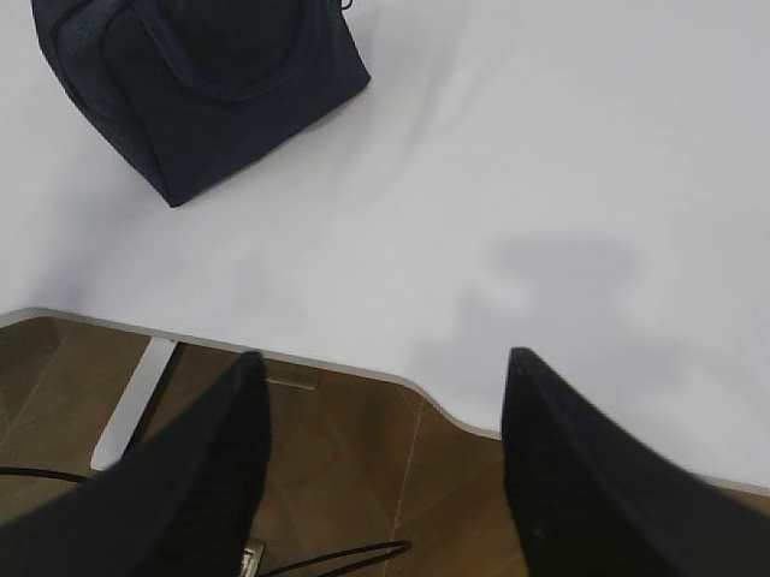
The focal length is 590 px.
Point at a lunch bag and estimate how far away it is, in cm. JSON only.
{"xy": [199, 85], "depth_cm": 44.2}
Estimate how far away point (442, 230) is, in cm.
49.0
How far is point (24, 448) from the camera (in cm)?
123.3
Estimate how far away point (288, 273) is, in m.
0.48
